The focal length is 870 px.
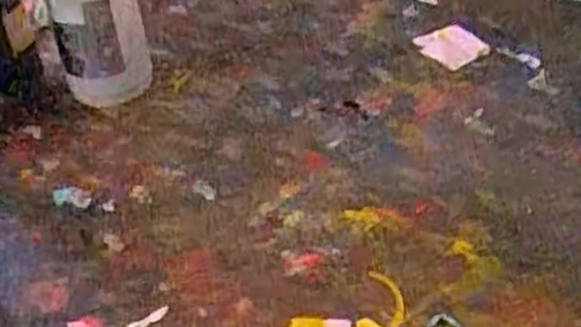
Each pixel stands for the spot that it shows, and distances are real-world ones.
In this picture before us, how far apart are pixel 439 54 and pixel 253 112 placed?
0.739ft

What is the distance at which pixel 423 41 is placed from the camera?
3.282 feet

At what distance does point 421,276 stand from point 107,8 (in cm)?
42.4

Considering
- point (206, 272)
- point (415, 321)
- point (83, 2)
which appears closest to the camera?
point (415, 321)

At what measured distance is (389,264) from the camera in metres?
0.753

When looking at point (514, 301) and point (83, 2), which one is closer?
point (514, 301)

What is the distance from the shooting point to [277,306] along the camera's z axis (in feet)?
2.360

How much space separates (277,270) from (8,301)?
23.3 centimetres

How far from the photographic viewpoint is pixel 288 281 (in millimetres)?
745

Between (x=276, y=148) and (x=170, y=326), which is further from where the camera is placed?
(x=276, y=148)

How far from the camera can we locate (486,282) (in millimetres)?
725

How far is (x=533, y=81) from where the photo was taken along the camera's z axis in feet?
3.076

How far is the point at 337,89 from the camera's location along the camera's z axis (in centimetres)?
102.5

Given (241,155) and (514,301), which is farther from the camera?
(241,155)

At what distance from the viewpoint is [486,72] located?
37.07 inches

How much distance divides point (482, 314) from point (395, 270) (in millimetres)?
85

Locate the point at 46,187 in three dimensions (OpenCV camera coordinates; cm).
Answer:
(-24.5, 2.4, 88.8)

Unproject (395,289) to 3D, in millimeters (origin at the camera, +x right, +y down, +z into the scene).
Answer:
(88, 105, 729)

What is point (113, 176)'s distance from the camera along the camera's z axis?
89.4 cm

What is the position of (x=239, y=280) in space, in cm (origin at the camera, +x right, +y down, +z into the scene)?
(-4.4, 10.1, 75.8)

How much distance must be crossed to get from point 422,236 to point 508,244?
0.249ft

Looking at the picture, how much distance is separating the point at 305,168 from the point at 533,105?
257mm

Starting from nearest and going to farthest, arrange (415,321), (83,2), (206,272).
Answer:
(415,321), (206,272), (83,2)
